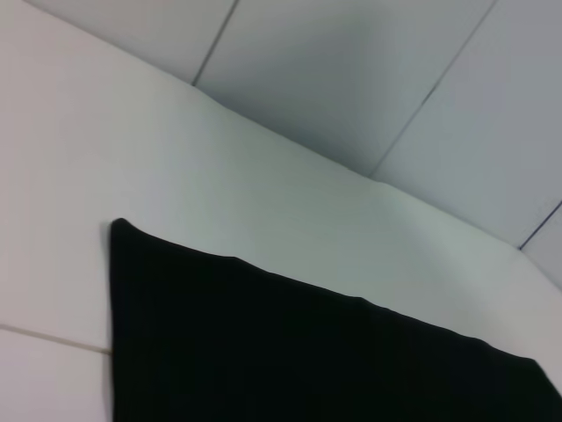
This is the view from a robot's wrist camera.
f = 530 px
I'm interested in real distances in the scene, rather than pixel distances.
Between the spot at (483, 93) and the spot at (189, 269), what's the distance?
=> Looks like 696 mm.
Which would the camera see as farther away: the spot at (189, 269) or the spot at (430, 137)?
=> That's the spot at (430, 137).
the spot at (198, 233) further than 300 mm from cam
=> Yes.
Taking 530 mm as the threshold, is the spot at (483, 93) beyond it from the camera?
=> Yes.
